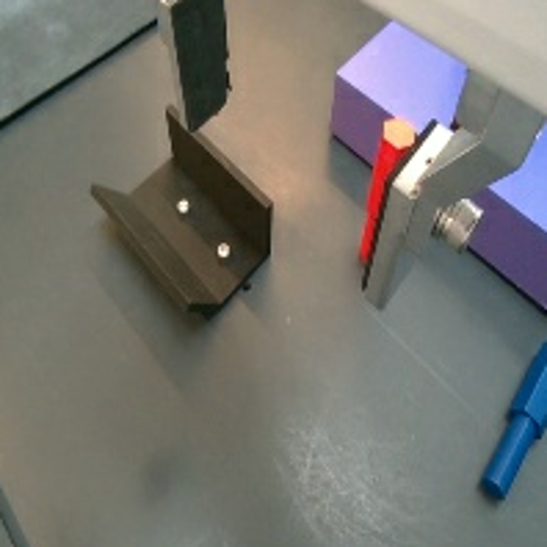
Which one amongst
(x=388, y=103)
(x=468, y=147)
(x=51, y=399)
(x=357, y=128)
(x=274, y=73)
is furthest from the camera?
(x=274, y=73)

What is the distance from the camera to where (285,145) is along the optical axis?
41.5 centimetres

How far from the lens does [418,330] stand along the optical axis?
1.091 feet

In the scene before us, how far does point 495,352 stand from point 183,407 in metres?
0.233

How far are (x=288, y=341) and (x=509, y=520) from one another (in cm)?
16.8

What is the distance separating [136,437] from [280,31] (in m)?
0.370

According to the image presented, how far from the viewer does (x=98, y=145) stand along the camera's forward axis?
40.9 centimetres

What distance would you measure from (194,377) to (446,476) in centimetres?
17.8

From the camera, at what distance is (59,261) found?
13.81 inches

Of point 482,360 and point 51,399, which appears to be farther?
point 482,360

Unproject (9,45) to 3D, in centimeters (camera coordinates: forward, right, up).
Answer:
(41.3, -26.0, 16.8)

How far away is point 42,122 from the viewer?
16.53 inches

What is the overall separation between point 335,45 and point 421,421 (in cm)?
32.7

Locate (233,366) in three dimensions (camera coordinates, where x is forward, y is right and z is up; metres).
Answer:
(0.315, -0.029, -0.051)

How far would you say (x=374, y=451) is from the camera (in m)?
0.291

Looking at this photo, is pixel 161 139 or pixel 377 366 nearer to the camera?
pixel 377 366

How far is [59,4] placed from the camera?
435 millimetres

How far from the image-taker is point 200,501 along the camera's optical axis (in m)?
0.274

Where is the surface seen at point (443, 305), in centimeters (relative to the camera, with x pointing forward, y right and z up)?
(34.2, 13.4, -1.9)

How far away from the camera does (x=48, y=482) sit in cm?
27.6

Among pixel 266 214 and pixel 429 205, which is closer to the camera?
pixel 429 205

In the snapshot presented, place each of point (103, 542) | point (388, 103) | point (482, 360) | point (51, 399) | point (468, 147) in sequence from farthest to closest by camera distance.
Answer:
point (388, 103), point (482, 360), point (51, 399), point (103, 542), point (468, 147)

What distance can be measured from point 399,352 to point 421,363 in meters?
0.017
